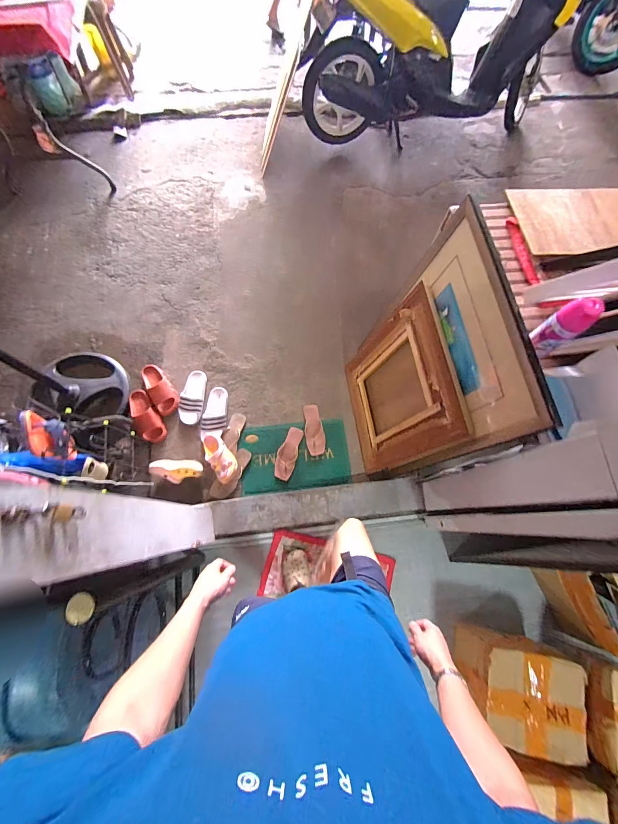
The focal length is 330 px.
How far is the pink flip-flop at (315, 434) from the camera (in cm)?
152.1
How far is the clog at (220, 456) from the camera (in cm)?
144.6
